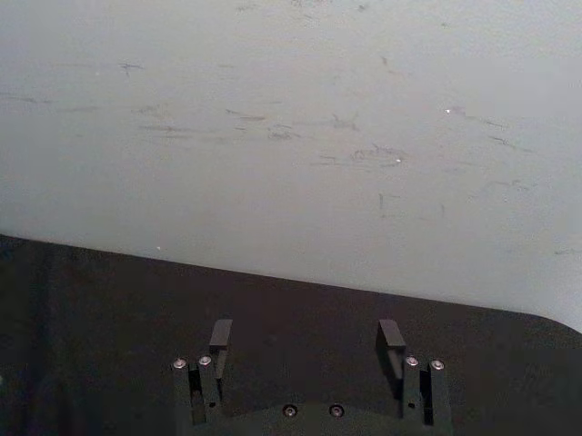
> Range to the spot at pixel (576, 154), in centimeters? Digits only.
32.3
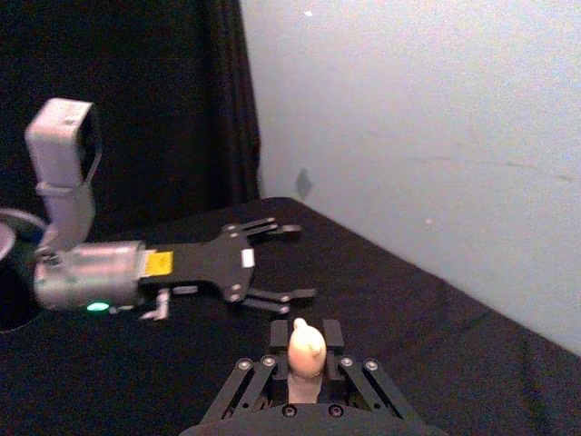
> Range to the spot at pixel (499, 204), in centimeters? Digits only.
40.3
